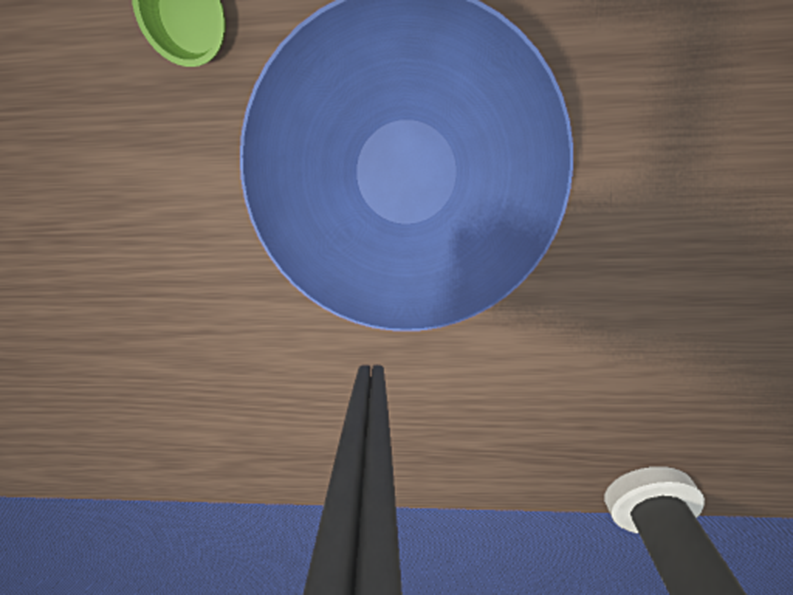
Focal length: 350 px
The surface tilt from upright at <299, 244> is 34 deg.
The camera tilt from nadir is 29 deg.
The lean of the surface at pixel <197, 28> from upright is 90 deg.
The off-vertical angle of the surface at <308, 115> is 42 deg.
